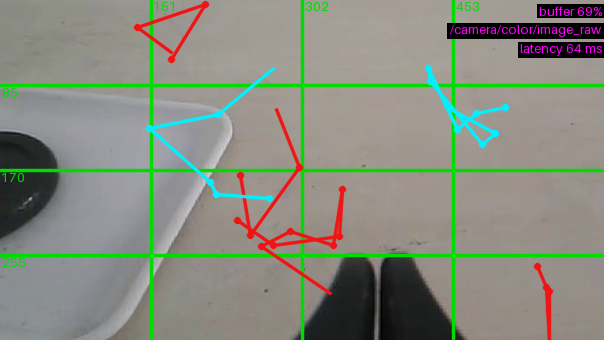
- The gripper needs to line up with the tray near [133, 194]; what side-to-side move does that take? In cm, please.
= left: 14.6
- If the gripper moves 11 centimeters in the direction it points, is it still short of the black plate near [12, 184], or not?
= Yes.
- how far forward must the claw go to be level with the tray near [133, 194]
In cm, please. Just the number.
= 23.4
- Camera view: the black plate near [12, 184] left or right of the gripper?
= left
